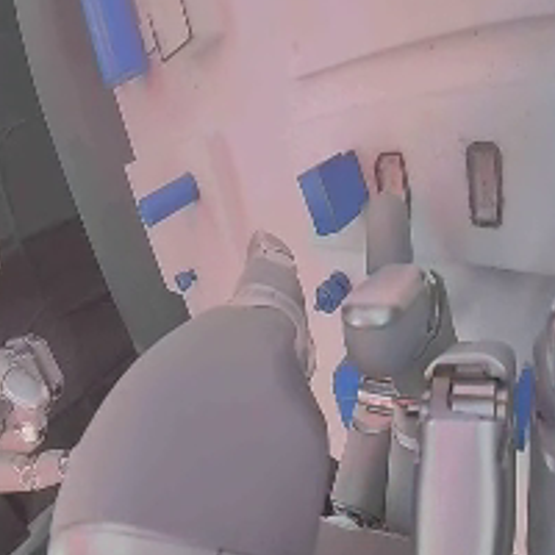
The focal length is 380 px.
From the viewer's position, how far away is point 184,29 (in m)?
0.175

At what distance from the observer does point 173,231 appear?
0.974 ft

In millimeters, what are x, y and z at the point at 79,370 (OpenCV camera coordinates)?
(-668, 238, 1163)

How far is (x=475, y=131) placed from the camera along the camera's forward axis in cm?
10.7

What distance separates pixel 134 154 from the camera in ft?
1.084

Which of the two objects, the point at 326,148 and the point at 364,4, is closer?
the point at 364,4

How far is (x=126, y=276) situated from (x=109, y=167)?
0.161 meters

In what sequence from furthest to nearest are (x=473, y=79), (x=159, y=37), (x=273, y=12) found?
(x=159, y=37), (x=273, y=12), (x=473, y=79)

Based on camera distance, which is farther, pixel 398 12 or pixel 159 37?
pixel 159 37

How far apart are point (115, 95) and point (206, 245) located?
0.525 ft

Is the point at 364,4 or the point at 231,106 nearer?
the point at 364,4

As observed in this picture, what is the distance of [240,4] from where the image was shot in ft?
0.540

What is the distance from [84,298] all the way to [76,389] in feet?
0.818

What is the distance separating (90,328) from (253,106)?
1.189 m

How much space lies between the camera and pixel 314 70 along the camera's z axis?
0.145 m

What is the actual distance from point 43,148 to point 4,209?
0.173 m

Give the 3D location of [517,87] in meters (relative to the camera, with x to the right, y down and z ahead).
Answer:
(0.069, -0.046, 0.092)

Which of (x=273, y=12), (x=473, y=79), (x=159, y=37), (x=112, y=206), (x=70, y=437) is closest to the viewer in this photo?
(x=473, y=79)

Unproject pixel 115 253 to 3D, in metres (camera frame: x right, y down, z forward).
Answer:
(-0.241, -0.030, 0.537)

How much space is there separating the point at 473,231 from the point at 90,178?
507mm

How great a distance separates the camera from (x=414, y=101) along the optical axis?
0.393 ft

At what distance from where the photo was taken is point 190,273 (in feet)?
0.984

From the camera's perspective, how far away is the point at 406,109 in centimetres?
12.4
